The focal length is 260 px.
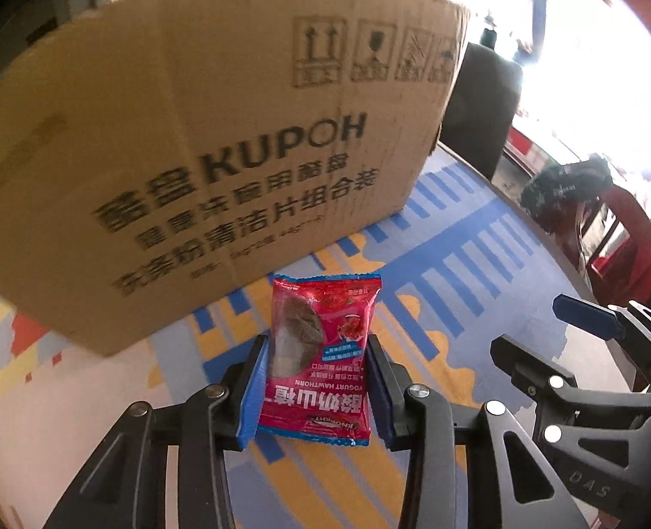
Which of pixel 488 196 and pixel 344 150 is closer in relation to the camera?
pixel 344 150

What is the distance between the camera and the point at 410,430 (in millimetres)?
62

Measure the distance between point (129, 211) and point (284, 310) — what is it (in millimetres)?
79

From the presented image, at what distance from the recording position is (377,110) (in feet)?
0.298

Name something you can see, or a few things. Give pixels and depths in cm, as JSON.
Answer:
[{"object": "patterned tablecloth", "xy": [447, 263], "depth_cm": 16.7}, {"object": "red yogurt-hawthorn snack packet", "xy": [319, 327], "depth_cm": 11.3}]

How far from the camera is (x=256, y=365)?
89mm

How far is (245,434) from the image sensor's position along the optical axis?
63 mm

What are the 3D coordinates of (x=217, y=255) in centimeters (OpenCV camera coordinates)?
(-4.8, -0.4, 11.0)

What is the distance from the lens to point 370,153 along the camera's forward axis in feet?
0.367

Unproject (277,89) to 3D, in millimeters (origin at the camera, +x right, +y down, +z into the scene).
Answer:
(-13, -51, 64)

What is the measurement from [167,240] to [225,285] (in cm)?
5.3

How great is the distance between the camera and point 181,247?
9.3 centimetres

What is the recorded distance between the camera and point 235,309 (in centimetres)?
14.1

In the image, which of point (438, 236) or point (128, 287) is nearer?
point (128, 287)

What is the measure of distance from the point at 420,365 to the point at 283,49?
0.493 ft

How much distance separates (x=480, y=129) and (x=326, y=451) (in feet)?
2.032

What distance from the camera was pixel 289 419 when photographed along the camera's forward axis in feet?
0.310
